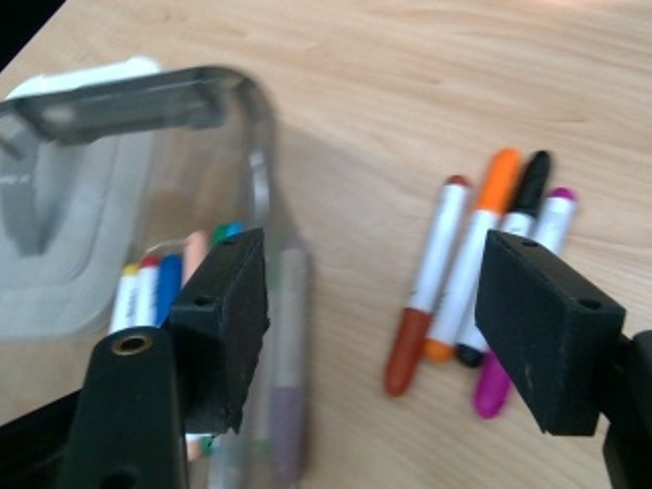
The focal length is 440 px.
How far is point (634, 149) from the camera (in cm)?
26.5
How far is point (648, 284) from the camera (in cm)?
23.5
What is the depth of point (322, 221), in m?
0.294
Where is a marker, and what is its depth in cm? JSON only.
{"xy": [406, 351], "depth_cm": 23.5}
